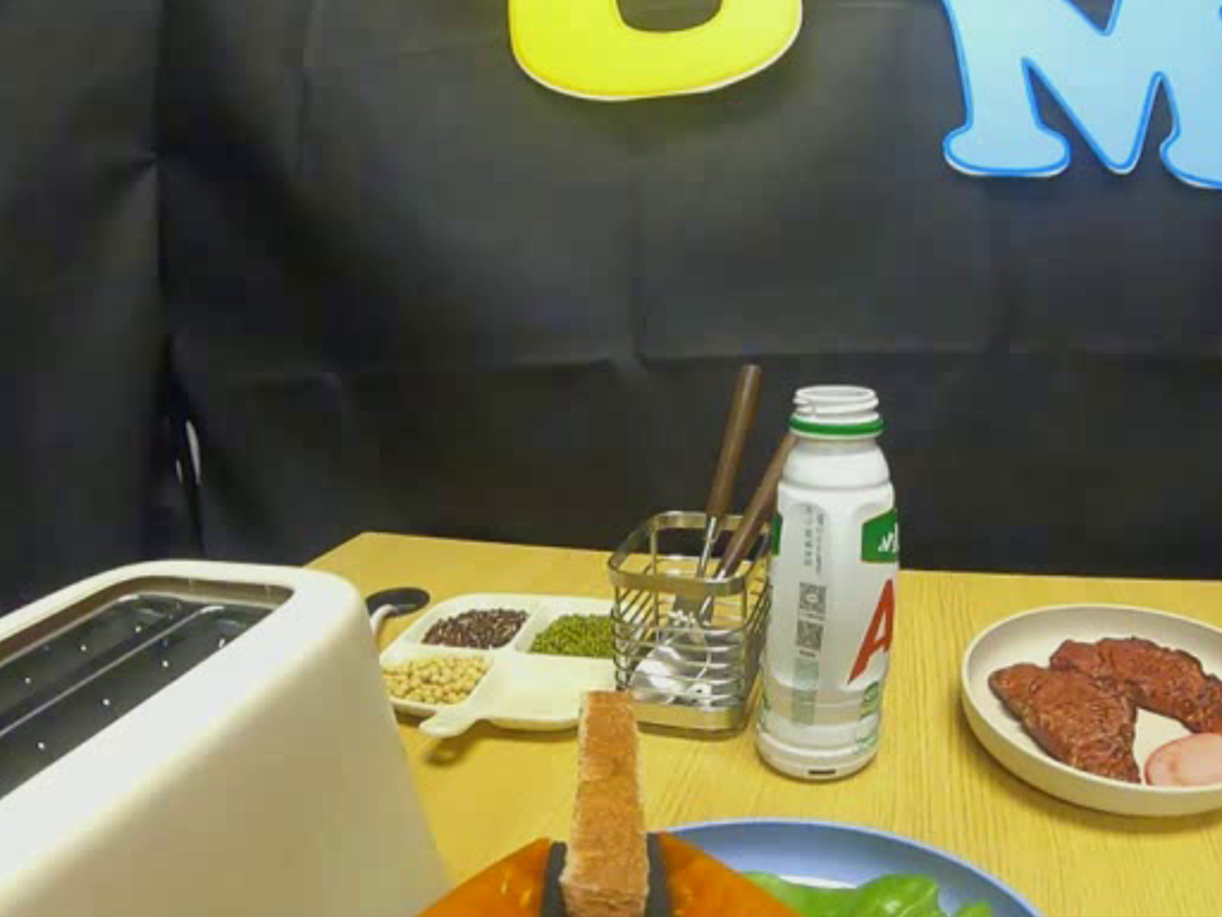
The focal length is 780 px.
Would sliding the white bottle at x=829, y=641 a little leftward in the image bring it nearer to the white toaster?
yes
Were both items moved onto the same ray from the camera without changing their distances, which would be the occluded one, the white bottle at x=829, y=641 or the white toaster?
the white bottle
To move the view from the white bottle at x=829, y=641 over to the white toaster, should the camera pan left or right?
left
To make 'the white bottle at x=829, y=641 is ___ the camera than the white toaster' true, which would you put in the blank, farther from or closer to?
farther from
